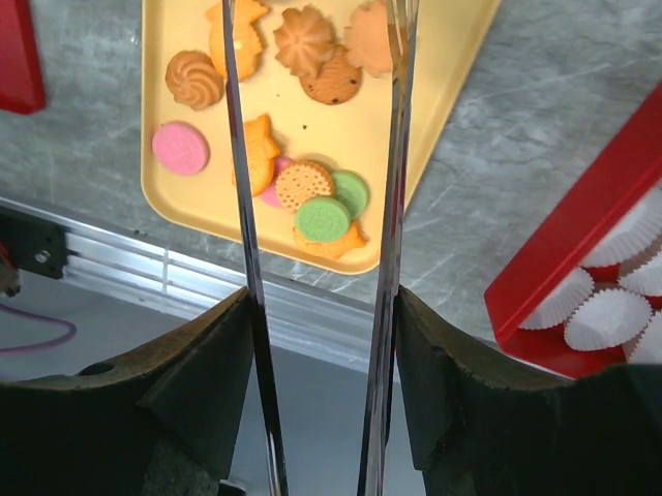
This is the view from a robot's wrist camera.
**Getting the orange flower cookie at 304,36 to the red box at 624,173 means moving it which way on screen, right or left?
a) left
b) right**
b

**To reach the red box at 624,173, does the yellow tray at 343,136 need to go left or right, judging by the image?
a) left
b) right**
b

**Judging by the image, which way, down or up, should the red box at 624,173 go to reach the orange-brown cookie at 336,85?
a) down
b) up**
b

**Imagine sliding the orange-brown cookie at 336,85 to where the orange flower cookie at 304,36 is: how far left/right, up/down and forward/back does it go, by the camera's axes?
a) left: 2.1 cm, then up: 2.4 cm, then back: 2.2 cm
b) left: 2.1 cm, then down: 2.4 cm, then back: 2.2 cm
c) right: 2.1 cm, then down: 2.4 cm, then back: 2.2 cm
d) right: 2.1 cm, then up: 2.4 cm, then back: 2.2 cm**
a

**in the photo, does the yellow tray at 343,136 have to go down or up to get to the orange flower cookie at 304,36?
a) up
b) down**
a

**Would 20 cm of travel straight ahead put the fingertips further forward than the red box at 624,173?
a) No
b) Yes**
b

